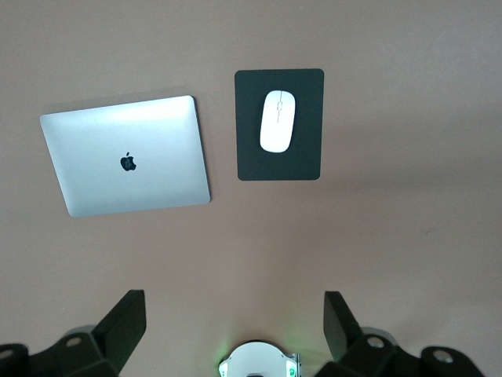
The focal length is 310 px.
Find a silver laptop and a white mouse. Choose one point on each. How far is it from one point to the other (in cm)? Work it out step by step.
Silver laptop: pixel (128, 157), depth ≈ 59.9 cm
White mouse: pixel (278, 119), depth ≈ 55.4 cm
Offset in the image plane ≈ 29.9 cm
Depth offset = 59.9 - 55.4 = 4.5 cm
Straight-line distance = √(offset in the image plane² + depth offset²) = √(29.9² + 4.5²) = 30.2 cm
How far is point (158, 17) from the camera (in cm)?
53.5
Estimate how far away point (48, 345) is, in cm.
74.7
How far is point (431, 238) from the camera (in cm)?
64.3
